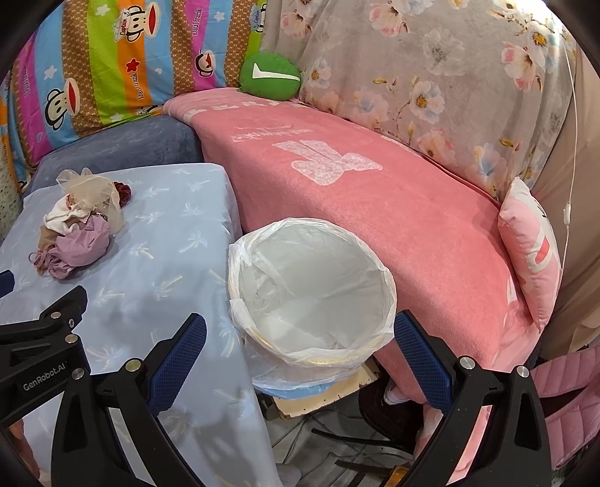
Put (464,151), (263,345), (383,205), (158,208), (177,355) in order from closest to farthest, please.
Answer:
(177,355) < (263,345) < (158,208) < (383,205) < (464,151)

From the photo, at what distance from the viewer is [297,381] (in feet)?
0.90

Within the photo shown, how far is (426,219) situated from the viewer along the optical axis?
1.492 ft

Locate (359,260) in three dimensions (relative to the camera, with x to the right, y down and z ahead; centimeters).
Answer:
(9.9, 1.5, 39.3)

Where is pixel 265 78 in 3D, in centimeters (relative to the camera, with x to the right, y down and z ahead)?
(-19.4, -93.4, 98.0)

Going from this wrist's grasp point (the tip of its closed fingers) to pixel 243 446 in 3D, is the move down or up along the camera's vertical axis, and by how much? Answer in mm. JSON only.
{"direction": "down", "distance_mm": 157}

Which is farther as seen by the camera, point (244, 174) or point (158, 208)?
point (244, 174)

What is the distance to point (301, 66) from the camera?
3.264 feet

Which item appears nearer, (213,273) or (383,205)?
(213,273)

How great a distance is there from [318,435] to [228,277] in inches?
33.20

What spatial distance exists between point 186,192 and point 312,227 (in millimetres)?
265

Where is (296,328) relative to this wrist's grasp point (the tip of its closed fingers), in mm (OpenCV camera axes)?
(-11, 127, 349)

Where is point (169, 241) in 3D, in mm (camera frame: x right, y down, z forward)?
(-209, -18, 327)

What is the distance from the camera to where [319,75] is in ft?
3.02

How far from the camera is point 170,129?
695 mm

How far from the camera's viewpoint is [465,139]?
633 mm

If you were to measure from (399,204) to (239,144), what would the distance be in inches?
16.53

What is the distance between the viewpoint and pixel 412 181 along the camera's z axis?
22.82 inches

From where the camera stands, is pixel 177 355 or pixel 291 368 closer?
pixel 177 355

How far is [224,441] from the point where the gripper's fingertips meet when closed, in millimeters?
174

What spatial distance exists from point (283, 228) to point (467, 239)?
413 mm

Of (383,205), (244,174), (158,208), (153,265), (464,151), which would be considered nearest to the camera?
(153,265)

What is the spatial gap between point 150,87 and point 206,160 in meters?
0.58

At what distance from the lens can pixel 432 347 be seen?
77mm

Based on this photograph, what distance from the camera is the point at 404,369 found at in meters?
0.39

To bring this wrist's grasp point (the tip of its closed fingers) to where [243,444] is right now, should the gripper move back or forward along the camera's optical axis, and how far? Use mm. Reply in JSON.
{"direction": "forward", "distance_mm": 38}

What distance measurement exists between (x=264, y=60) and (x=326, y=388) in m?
1.44
